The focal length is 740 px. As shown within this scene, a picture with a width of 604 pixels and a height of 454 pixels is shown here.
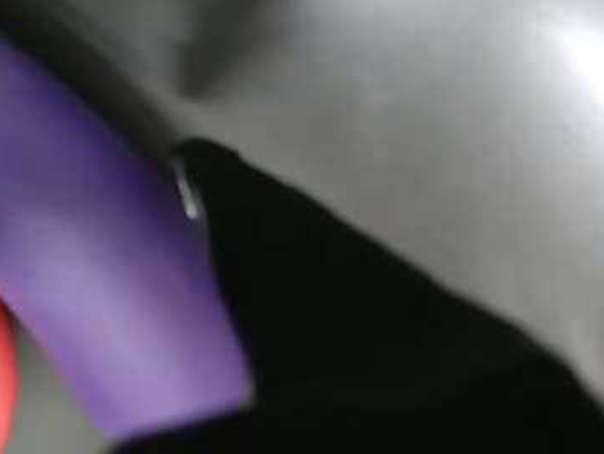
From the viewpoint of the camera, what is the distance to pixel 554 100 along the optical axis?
0.134 metres

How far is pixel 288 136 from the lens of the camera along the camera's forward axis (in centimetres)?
13.9

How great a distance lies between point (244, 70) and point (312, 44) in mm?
13

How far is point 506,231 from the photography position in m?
0.161

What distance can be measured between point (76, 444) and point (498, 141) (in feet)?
0.573

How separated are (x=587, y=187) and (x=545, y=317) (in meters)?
0.049

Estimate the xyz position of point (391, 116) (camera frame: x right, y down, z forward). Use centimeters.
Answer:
(1.7, -2.1, 13.7)

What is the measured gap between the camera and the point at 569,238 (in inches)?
6.44

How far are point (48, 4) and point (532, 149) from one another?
0.097 meters

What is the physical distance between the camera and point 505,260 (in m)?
0.169

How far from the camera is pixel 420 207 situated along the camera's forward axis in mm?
155

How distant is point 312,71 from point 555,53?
0.152 ft

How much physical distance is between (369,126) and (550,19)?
0.041 metres

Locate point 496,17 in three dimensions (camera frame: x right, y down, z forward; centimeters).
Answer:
(3.5, -3.7, 12.1)

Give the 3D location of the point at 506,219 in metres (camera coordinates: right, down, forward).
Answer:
(0.046, -0.002, 0.158)

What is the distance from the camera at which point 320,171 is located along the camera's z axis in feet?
0.479

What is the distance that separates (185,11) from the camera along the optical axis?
4.66 inches

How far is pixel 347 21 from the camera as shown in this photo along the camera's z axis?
0.121 meters
